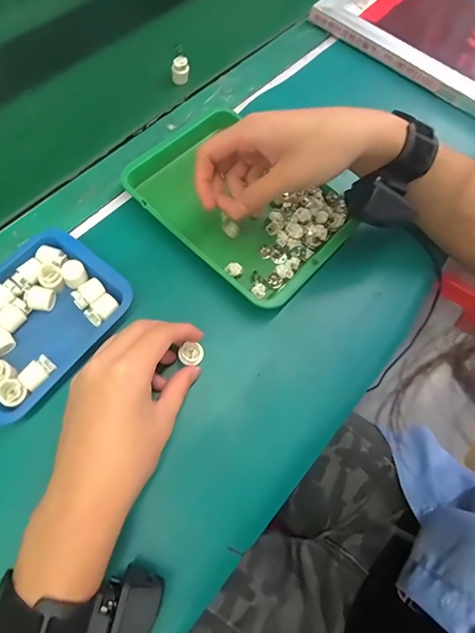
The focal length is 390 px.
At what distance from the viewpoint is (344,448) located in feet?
1.641

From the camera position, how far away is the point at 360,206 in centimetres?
33.8

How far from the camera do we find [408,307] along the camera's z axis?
465 mm

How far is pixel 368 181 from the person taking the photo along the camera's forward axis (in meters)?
0.330

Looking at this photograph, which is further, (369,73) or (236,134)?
(369,73)

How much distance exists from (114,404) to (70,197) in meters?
0.251

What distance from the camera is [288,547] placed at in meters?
0.515

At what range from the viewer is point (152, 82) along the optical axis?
1.539 feet

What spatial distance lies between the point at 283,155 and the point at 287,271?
11.4cm

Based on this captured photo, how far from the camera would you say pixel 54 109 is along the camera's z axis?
1.400 feet

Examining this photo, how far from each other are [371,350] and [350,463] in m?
0.136

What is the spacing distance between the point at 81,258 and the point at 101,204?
8.5 centimetres

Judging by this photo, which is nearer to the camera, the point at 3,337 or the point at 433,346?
the point at 3,337

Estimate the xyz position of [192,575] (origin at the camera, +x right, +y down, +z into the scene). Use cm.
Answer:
(-4.7, 25.0, 39.8)

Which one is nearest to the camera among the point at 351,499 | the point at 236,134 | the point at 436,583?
the point at 236,134

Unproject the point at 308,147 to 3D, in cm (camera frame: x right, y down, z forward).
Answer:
(5.4, -13.3, 30.1)

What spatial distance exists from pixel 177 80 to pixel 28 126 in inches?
7.71

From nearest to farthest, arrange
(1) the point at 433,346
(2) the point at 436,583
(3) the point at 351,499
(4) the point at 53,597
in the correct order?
(4) the point at 53,597 < (2) the point at 436,583 < (3) the point at 351,499 < (1) the point at 433,346

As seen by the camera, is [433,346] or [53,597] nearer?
[53,597]

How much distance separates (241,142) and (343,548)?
1.436 feet

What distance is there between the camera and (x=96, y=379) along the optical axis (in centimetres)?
25.3

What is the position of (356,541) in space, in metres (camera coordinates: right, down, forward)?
(0.128, 0.245, 0.468)

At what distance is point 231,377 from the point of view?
1.578 feet
